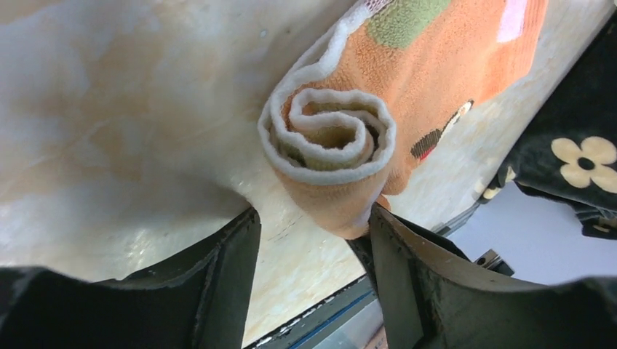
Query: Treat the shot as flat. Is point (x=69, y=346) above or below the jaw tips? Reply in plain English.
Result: Point (x=69, y=346) appears below the jaw tips in the shot.
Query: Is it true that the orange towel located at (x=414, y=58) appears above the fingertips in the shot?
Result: Yes.
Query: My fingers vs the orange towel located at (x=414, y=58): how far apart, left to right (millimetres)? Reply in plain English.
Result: The side-to-side move that centers the gripper on the orange towel located at (x=414, y=58) is 44 mm to the right.
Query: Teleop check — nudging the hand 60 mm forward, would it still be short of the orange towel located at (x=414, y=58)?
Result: no
